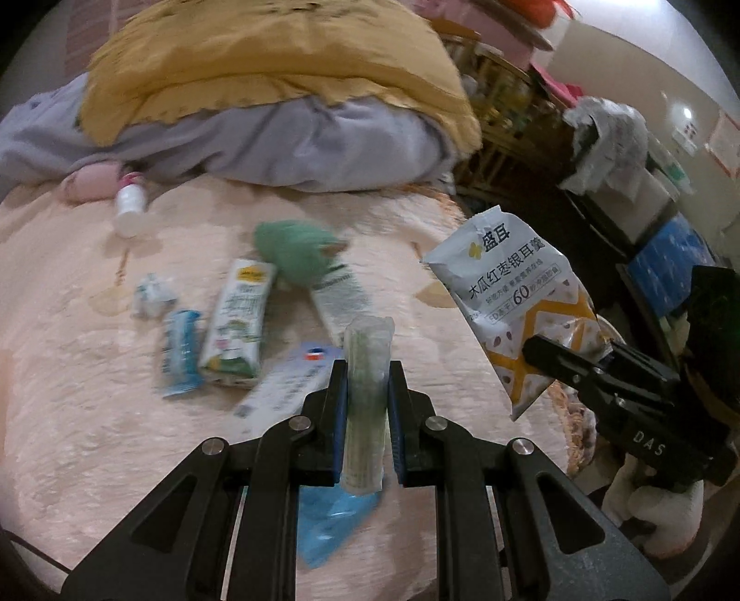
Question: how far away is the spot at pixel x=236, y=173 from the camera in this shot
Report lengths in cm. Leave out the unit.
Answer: 33.8

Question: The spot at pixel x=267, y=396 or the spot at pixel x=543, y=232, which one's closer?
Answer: spot at pixel x=267, y=396

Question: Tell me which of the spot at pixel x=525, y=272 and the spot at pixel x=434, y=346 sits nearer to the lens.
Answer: spot at pixel x=525, y=272

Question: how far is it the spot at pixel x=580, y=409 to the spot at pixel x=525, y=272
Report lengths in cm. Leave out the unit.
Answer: 23.7

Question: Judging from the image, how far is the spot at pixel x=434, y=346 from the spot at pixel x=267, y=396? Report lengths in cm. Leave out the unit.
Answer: 17.4

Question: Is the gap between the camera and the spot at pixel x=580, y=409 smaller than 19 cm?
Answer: No.

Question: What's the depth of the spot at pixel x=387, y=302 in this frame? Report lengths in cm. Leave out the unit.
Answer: 31.0

